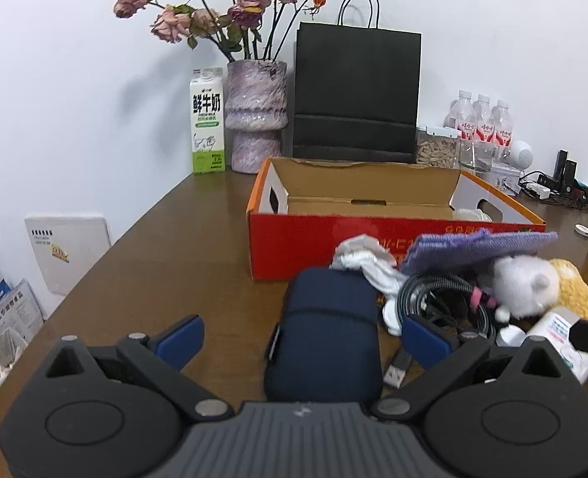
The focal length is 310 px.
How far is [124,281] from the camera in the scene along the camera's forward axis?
11.50 inches

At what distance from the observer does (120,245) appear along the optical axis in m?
0.363

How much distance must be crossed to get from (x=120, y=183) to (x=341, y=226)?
30.28 inches

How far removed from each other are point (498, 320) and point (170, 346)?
24.6 cm

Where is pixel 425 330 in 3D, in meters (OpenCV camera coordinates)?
(0.054, 0.037, 0.116)

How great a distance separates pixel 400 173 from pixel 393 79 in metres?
0.232

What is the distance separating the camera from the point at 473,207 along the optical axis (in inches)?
16.80

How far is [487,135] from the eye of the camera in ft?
2.105

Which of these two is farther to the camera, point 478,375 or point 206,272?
point 206,272

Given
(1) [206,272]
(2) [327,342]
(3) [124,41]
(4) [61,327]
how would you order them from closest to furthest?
(2) [327,342] < (4) [61,327] < (1) [206,272] < (3) [124,41]

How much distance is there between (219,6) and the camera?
1.910ft

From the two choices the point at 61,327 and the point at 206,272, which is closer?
the point at 61,327

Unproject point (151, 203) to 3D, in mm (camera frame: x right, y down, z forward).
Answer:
(-407, -100, 818)

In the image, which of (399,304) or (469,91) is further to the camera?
(469,91)

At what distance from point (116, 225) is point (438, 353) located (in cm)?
96.5

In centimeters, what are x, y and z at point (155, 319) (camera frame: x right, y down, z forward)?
(-12.1, 7.0, 24.5)

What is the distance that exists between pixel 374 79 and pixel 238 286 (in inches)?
19.68

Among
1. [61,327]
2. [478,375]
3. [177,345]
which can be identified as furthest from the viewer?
[61,327]

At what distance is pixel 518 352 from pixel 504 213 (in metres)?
0.360

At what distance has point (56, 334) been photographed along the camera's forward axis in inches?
8.39

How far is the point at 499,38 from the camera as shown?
1.842ft

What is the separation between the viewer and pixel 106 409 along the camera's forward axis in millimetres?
51

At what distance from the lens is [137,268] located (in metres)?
0.316
